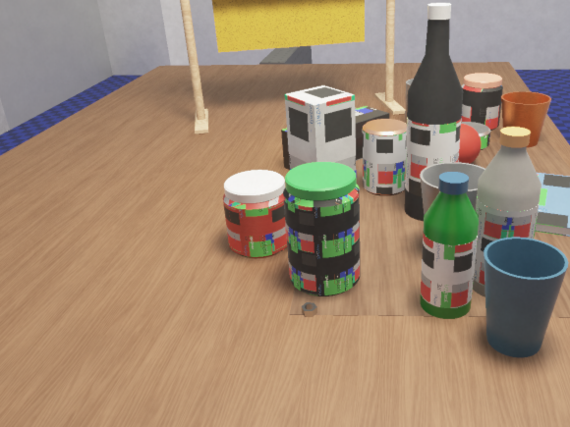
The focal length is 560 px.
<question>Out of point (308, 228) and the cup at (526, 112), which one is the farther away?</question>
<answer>The cup at (526, 112)</answer>
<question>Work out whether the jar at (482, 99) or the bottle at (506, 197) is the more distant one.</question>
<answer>The jar</answer>
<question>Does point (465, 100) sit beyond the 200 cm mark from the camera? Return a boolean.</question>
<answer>False</answer>
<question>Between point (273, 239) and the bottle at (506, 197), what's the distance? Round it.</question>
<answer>Approx. 31 cm</answer>
